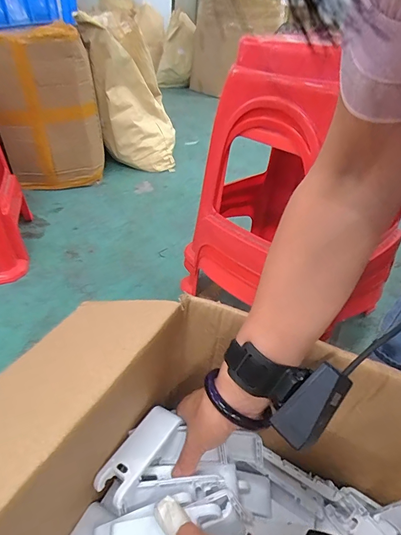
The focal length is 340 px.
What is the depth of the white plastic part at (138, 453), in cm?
35.7
